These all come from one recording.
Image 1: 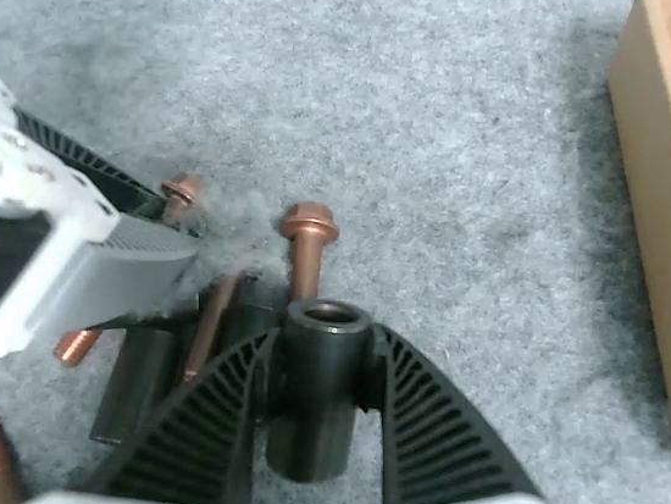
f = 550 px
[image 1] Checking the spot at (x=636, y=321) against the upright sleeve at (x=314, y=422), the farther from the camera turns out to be the spot at (x=636, y=321).
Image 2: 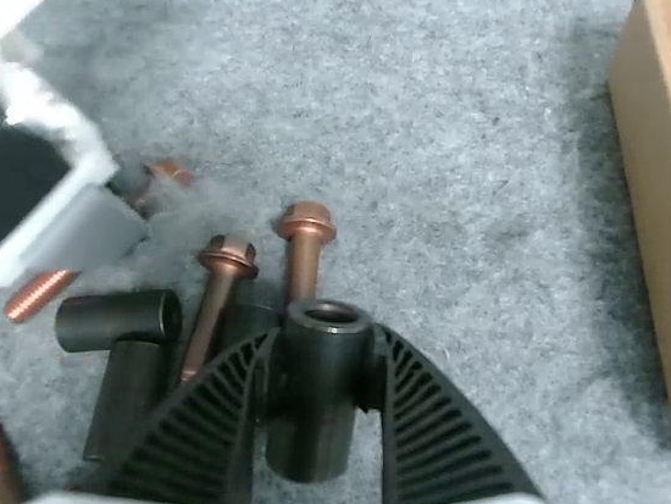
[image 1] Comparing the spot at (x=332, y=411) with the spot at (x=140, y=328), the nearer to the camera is the spot at (x=332, y=411).
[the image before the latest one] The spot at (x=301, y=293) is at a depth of seventeen centimetres.
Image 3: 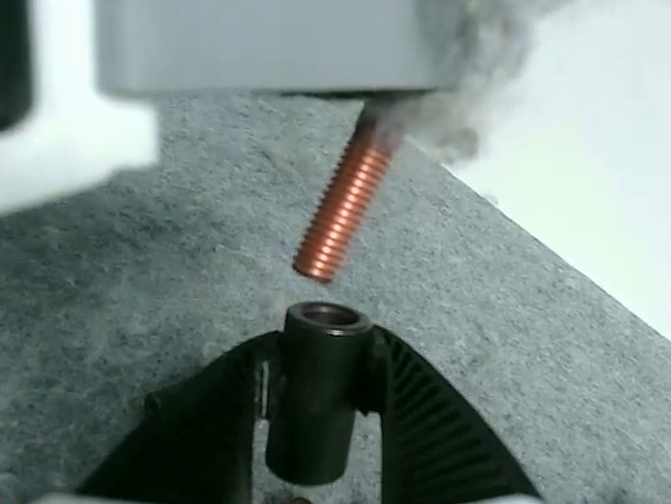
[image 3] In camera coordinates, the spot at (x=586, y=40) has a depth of thirty-nine centimetres.
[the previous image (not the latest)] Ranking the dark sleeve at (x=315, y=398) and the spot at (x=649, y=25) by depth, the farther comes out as the spot at (x=649, y=25).
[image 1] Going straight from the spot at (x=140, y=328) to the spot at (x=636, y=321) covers fifteen centimetres.
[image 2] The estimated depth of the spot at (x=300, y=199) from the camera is twenty centimetres.
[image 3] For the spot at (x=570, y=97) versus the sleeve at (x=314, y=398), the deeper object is the spot at (x=570, y=97).
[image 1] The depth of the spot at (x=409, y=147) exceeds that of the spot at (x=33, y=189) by ten centimetres.
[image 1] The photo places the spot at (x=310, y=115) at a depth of twenty-one centimetres.
